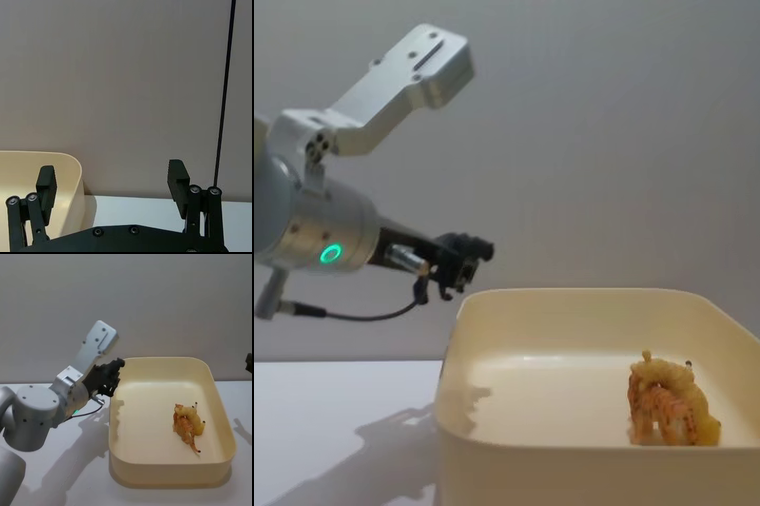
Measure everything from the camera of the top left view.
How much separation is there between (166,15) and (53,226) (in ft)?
1.019

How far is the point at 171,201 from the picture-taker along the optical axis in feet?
1.348

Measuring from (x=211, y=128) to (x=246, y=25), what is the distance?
12.7 cm

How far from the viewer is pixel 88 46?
11.66 inches

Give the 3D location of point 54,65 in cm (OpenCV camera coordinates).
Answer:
(-8.6, -7.3, 31.5)

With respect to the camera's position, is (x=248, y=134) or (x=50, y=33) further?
(x=248, y=134)

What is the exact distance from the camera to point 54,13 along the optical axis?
27.9 centimetres

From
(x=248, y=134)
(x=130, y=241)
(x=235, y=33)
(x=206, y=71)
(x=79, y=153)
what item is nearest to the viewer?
(x=130, y=241)

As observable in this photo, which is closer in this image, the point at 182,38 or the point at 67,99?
the point at 182,38

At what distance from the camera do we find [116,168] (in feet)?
1.313

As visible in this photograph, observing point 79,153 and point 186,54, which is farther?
point 79,153

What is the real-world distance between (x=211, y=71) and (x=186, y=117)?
66 mm

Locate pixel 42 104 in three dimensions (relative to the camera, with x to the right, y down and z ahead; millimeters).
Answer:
(-112, -28, 350)

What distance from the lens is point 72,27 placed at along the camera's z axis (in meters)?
0.285

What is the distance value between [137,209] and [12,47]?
283 mm

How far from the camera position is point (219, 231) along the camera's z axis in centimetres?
12.9

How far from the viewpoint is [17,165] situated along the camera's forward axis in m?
0.407

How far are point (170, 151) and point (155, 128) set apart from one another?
43mm

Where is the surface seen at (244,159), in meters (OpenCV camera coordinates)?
(0.154, 0.043, 0.360)

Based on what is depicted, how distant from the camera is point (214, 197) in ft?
0.480

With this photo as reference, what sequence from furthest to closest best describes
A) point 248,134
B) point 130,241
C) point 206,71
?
point 248,134, point 206,71, point 130,241

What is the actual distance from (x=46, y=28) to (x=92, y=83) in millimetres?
84

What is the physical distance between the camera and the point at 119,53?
0.975 feet
